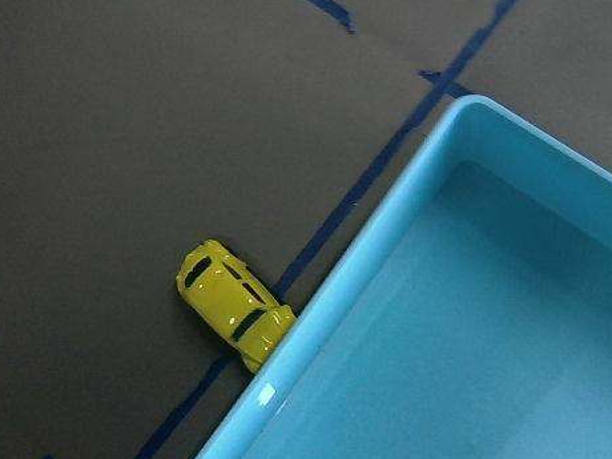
From this vantage point, how far off is point (498, 374)? 39.8 cm
For this image, determine the depth of point (48, 236). 47.4 cm
What's the camera's distance to point (88, 273)? 46.5 cm
Guess how far point (288, 278) is from the lens. 43.3 cm
